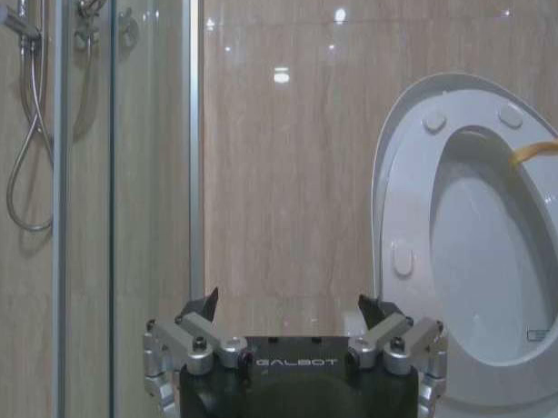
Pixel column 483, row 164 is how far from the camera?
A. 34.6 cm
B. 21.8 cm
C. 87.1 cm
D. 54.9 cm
D.
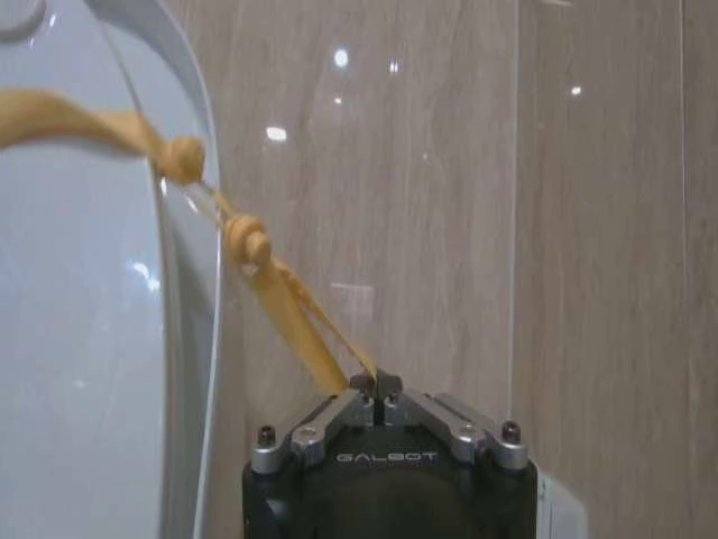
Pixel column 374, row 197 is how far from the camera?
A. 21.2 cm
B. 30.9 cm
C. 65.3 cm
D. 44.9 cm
D.
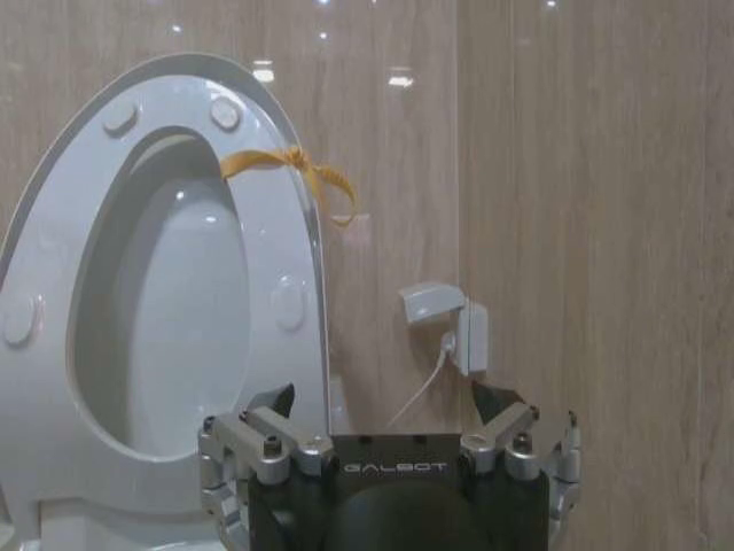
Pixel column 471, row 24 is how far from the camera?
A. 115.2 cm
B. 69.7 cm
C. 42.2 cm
B.
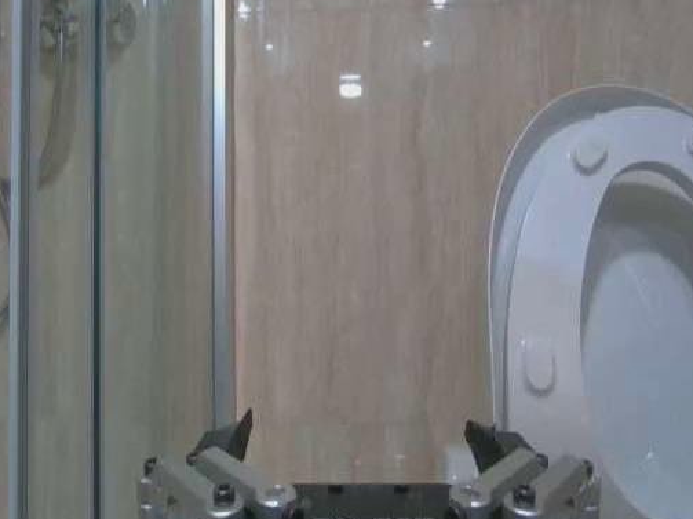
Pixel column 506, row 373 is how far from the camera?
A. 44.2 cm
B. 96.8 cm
A.
